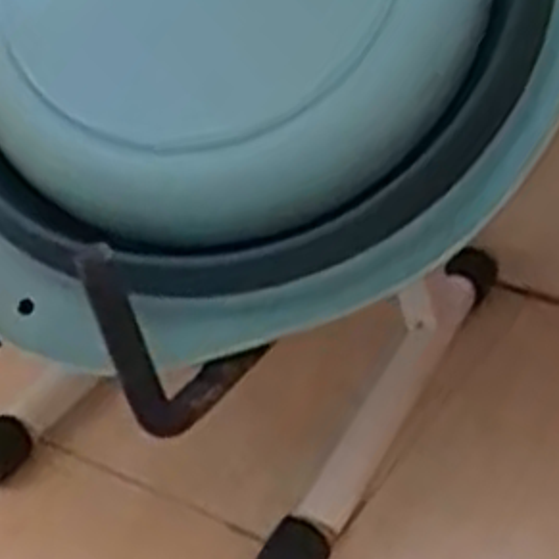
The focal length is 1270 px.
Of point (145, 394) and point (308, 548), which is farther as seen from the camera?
point (308, 548)

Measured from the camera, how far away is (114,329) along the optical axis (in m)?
0.56

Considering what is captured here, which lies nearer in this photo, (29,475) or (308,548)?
(308,548)

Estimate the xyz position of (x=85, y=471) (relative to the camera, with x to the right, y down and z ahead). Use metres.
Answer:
(-0.114, 0.112, 0.742)

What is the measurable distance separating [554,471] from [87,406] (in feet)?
0.91

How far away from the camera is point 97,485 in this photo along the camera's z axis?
735mm

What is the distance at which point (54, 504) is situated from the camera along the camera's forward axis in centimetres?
73.1

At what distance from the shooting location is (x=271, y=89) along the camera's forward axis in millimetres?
693

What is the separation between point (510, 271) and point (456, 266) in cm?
5.6

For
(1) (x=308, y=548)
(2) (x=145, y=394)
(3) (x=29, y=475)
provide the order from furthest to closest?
(3) (x=29, y=475)
(1) (x=308, y=548)
(2) (x=145, y=394)

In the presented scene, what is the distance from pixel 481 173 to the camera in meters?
0.63

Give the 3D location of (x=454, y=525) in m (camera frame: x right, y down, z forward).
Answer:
(0.093, 0.132, 0.701)

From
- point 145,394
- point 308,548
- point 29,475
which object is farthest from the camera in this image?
point 29,475

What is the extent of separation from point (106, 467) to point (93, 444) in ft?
0.07

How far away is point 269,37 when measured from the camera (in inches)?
27.10

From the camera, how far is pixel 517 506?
2.323 ft

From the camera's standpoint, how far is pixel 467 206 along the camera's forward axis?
613 millimetres

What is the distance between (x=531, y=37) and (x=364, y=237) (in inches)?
4.80

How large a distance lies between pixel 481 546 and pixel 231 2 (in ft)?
1.06

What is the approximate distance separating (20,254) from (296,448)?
20.7 centimetres

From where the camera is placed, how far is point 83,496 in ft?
2.40

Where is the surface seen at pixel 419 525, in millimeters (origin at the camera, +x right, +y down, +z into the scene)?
(75, 132, 702)
